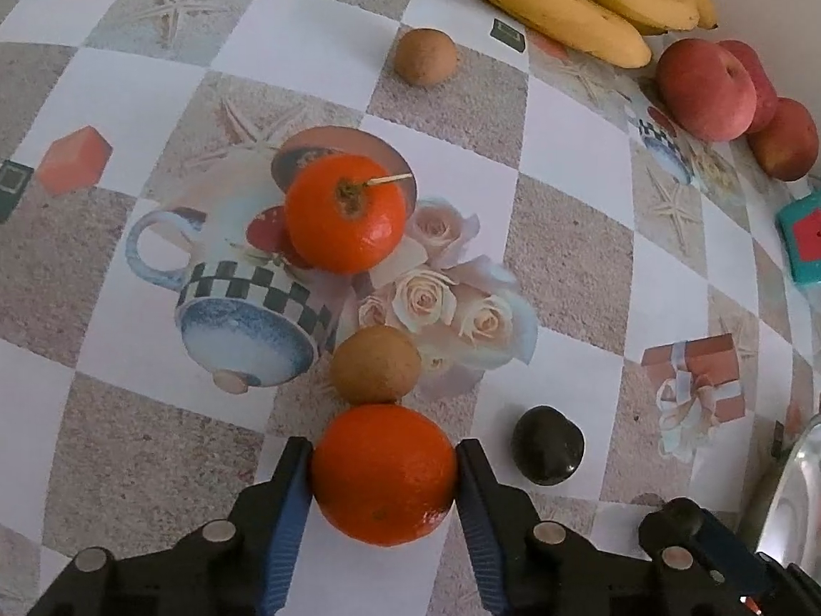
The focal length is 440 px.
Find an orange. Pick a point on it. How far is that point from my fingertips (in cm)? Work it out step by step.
Where the fingertips would meet: pixel (377, 447), depth ≈ 13.1 cm
Orange: pixel (384, 467), depth ≈ 10.2 cm
Forward = object depth − fingertip depth = 10.2 − 13.1 = -2.9 cm
Right of the fingertips ≈ 0.2 cm
Down from the fingertips ≈ -0.3 cm
Distance = √(forward² + right² + down²) = √((-2.9)² + 0.2² + (-0.3)²) = 2.9 cm
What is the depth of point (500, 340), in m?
0.154
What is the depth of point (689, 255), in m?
0.193
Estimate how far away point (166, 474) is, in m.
0.119
